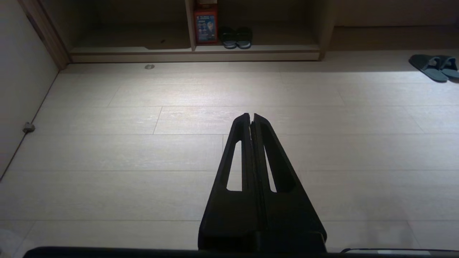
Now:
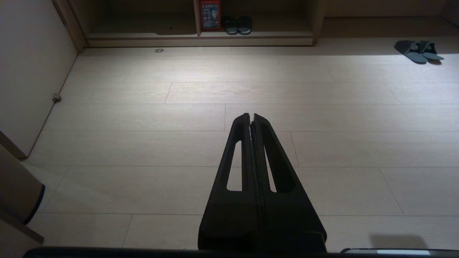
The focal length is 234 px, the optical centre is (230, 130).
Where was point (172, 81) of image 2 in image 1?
[162, 105]
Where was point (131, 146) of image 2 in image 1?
[111, 190]
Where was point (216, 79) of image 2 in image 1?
[212, 102]
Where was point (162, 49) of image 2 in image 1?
[153, 65]
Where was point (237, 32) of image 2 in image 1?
[236, 46]
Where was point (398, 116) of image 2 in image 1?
[422, 149]
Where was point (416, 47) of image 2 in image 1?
[435, 63]
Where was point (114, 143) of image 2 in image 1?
[92, 188]
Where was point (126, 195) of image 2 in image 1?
out of view
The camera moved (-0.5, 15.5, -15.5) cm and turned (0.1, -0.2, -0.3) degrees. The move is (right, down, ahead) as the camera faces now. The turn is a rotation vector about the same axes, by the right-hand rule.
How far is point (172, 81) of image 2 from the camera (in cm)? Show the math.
Match in image 1: (162, 105)
Lens distortion: small
Without the rotation = (162, 105) rotated by (-0.1, 0.2, 0.3) degrees = (163, 105)
Shift in y = 105 - 81 = 24 px
Pixels from centre = 105 - 130 = -25 px
Depth = (focal length × move down - pixels from centre × move ahead) / shift = (234 × 15.5 - (-25) × (-15.5)) / 24 = (3627 - 387.5) / 24 = 3239.5 / 24 = 135.0 cm
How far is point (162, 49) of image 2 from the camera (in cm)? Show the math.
Match in image 1: (153, 65)
Lens distortion: small
Without the rotation = (153, 65) rotated by (-0.1, 0.2, 0.3) degrees = (154, 65)
Shift in y = 65 - 49 = 16 px
Pixels from centre = 65 - 130 = -65 px
Depth = (focal length × move down - pixels from centre × move ahead) / shift = (234 × 15.5 - (-65) × (-15.5)) / 16 = (3627 - 1007.5) / 16 = 2619.5 / 16 = 163.7 cm
